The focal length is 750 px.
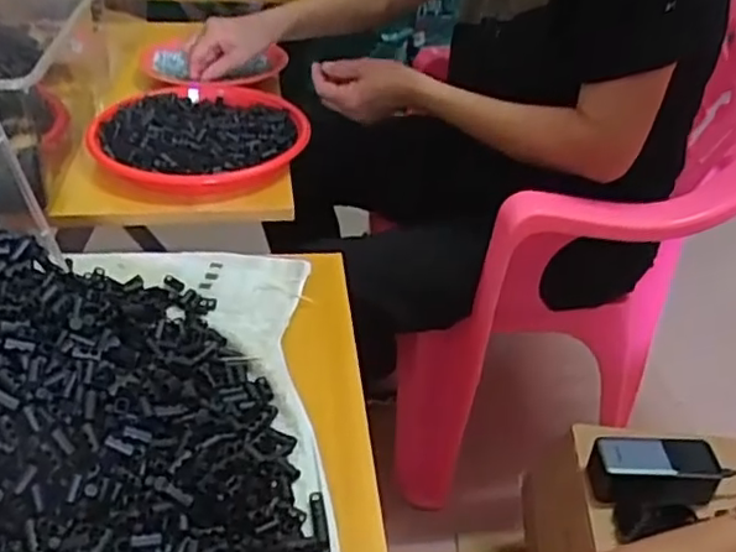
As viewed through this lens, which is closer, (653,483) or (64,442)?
(64,442)

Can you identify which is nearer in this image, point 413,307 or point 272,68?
point 413,307

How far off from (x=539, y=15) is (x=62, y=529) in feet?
2.281

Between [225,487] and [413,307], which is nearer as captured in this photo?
[225,487]

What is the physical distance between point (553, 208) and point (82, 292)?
1.582 feet

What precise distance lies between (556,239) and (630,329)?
0.253 metres

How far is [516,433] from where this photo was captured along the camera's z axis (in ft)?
4.398

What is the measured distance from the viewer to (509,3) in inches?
33.81

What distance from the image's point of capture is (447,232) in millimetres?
903

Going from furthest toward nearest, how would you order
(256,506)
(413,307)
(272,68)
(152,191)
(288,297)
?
(272,68) > (413,307) > (152,191) > (288,297) > (256,506)

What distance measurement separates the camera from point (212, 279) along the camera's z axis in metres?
0.658

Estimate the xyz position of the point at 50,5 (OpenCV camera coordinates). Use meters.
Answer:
(-0.453, -0.385, 1.064)

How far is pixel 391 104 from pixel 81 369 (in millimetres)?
518

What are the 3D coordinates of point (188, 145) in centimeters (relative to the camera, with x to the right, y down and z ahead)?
(-19.4, -14.1, 80.8)

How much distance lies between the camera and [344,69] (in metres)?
0.877

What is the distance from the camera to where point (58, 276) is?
0.550m

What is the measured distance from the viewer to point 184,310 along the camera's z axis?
615mm

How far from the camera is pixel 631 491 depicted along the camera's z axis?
32.11 inches

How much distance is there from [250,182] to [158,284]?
0.179m

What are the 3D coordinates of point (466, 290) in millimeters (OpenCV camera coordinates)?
(116, 17, 876)

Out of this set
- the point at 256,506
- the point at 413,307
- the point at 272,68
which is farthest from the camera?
the point at 272,68

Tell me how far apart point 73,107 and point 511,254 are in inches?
21.91

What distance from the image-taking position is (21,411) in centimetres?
45.6
